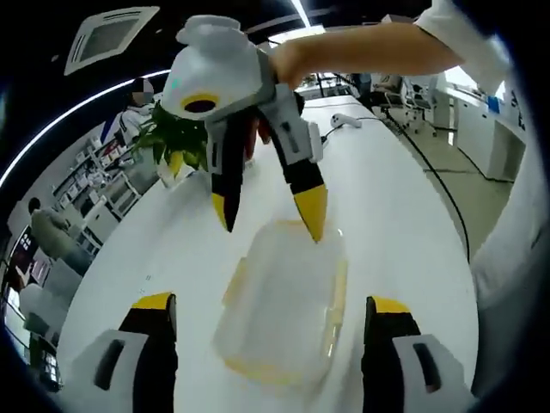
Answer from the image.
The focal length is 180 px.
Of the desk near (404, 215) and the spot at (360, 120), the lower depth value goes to the desk near (404, 215).
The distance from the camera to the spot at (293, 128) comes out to 12.1 cm.
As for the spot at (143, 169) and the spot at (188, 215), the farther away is the spot at (143, 169).
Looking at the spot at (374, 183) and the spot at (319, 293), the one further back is the spot at (374, 183).
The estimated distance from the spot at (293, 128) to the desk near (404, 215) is 25.2 cm.
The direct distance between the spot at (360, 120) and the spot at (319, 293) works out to 71.4 cm.
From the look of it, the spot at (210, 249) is 33.9 cm from the camera.
